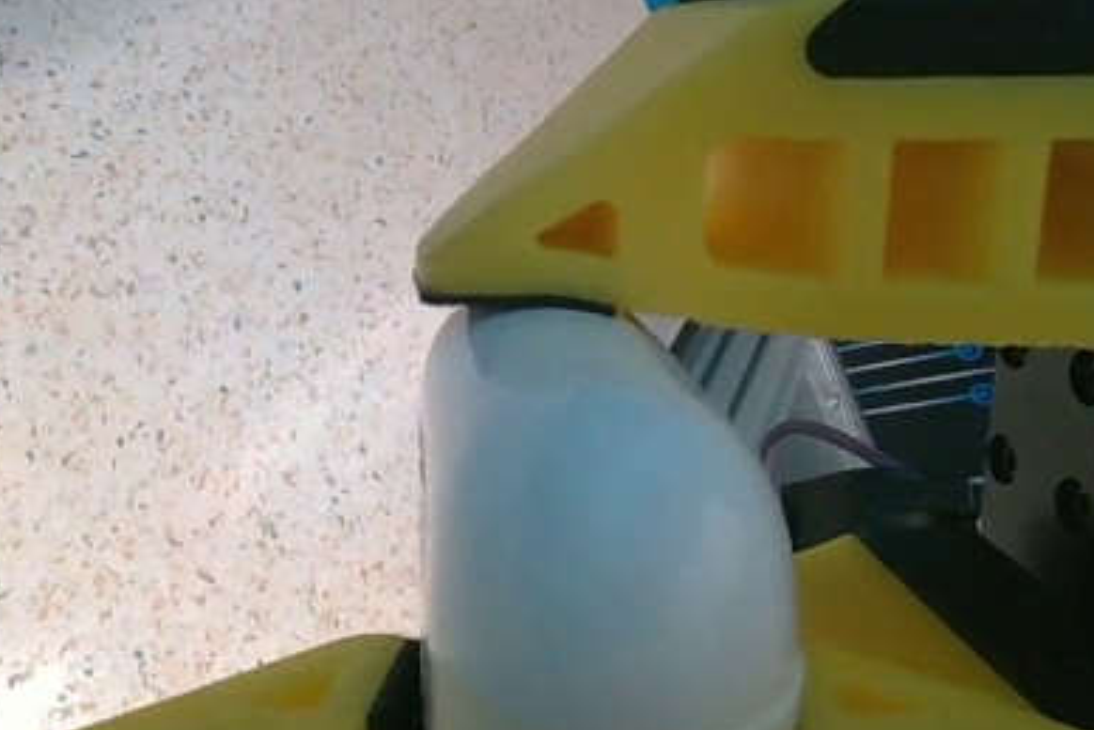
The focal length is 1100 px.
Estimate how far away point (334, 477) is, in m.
0.346
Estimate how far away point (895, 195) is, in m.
0.087
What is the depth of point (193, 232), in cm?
32.0
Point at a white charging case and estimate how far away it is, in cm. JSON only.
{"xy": [610, 658], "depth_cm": 5.7}
